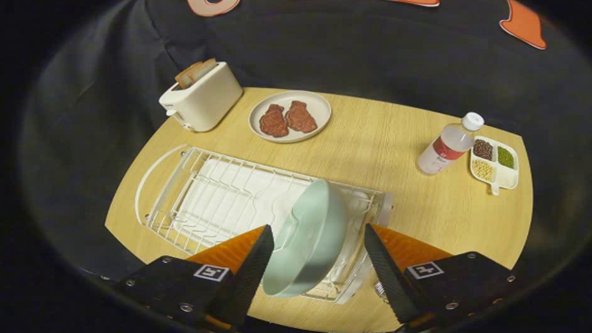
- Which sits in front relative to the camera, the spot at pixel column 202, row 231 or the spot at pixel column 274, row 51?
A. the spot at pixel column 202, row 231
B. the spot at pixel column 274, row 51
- A
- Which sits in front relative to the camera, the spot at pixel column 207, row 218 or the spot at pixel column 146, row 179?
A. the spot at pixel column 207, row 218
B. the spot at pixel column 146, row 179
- A
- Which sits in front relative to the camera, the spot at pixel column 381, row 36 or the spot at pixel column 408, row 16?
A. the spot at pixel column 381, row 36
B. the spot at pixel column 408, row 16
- B
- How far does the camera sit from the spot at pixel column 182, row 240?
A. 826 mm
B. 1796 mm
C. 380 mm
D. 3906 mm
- C
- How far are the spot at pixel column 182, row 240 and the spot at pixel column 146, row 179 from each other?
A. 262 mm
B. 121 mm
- A
